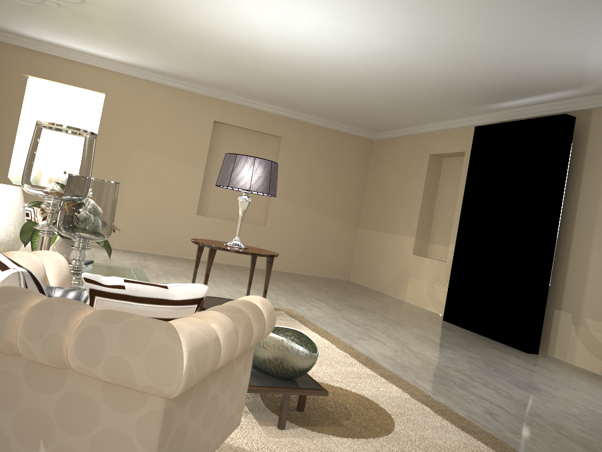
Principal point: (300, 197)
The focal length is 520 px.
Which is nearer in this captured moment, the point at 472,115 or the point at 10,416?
the point at 10,416

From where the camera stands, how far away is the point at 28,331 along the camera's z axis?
100 cm

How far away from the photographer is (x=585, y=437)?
2.53 m

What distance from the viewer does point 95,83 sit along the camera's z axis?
6.65 m

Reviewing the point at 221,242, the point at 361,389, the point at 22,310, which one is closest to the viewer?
the point at 22,310

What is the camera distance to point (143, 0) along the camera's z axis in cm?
437

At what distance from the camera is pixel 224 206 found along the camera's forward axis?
295 inches

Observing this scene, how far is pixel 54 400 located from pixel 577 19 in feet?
11.7

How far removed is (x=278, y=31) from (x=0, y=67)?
382 centimetres

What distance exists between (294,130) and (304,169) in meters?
0.58

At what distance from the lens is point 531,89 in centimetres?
484

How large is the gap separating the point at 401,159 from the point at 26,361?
6746 millimetres

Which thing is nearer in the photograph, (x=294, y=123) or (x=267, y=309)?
(x=267, y=309)

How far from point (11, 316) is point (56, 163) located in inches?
43.6

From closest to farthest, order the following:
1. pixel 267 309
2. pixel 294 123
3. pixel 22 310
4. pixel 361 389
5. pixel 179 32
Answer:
1. pixel 22 310
2. pixel 267 309
3. pixel 361 389
4. pixel 179 32
5. pixel 294 123

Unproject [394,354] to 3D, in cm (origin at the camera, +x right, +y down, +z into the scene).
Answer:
(64, 108, 358)

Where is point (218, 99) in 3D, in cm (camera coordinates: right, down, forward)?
(-115, -138, 726)

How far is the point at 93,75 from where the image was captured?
21.8 ft

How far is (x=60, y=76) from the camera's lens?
650 centimetres

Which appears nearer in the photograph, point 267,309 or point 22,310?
point 22,310

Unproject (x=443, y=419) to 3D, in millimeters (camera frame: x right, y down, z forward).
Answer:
(654, 1016, 2388)

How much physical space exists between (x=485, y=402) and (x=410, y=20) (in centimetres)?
260

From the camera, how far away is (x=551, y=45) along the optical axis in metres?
3.79
